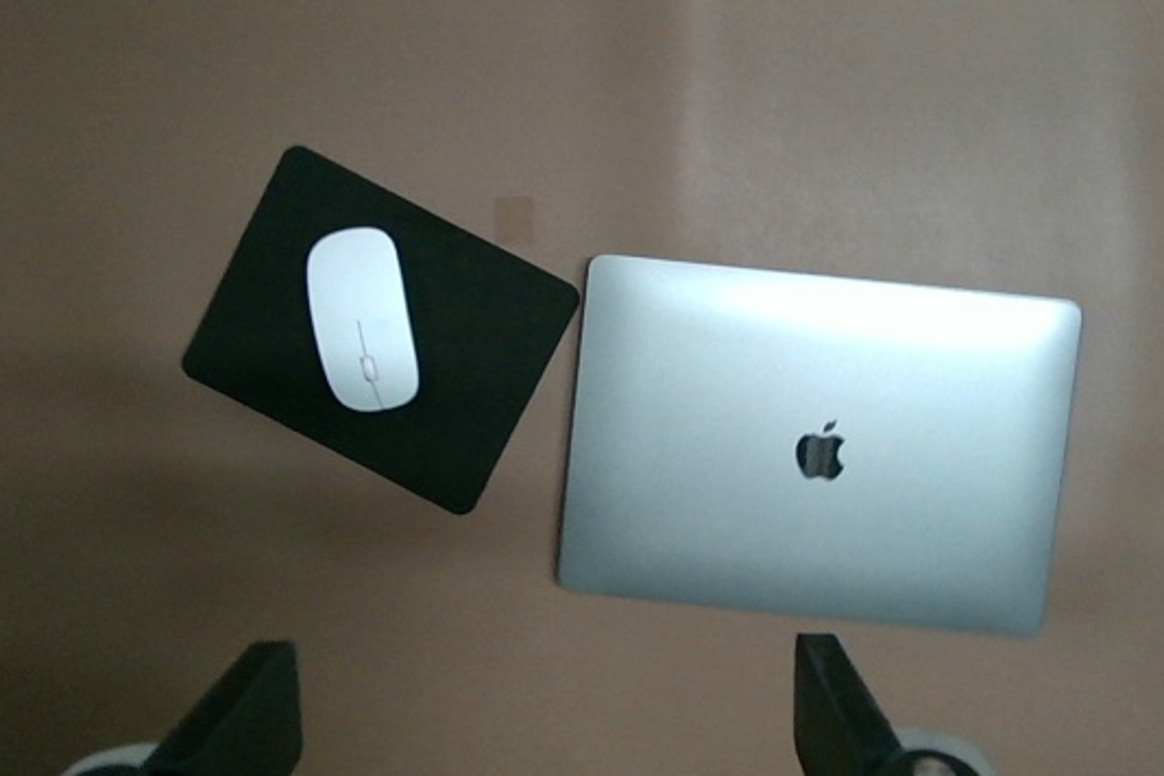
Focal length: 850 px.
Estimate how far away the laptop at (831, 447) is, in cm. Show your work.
Physical span ≈ 30.3 cm
Edge pixels: (574, 422), (1062, 470)
Span in the image = √((1062 − 574)² + (470 − 422)²) = 490 px
Depth = focal length × physical span ÷ span in the image = 850 × 30.3 ÷ 490 = 52.6 cm
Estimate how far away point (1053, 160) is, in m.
0.514
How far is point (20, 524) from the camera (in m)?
0.539
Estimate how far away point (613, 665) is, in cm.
53.6
